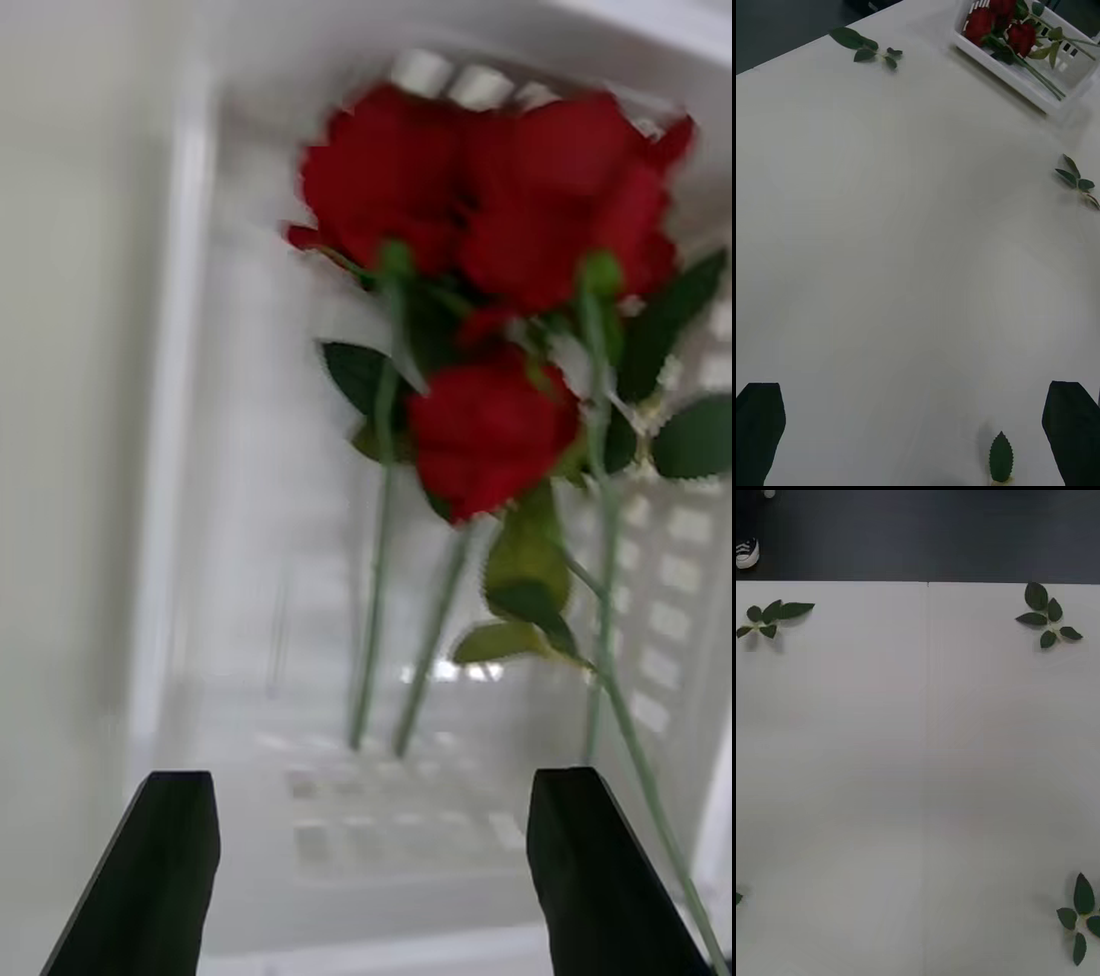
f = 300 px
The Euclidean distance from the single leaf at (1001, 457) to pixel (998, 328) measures 14.8 cm.
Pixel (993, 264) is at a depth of 46.0 cm.
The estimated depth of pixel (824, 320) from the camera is 34.3 cm.
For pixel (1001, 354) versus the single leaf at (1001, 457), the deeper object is pixel (1001, 354).
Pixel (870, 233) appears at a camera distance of 41.7 cm.
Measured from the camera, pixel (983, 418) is 34.8 cm away.
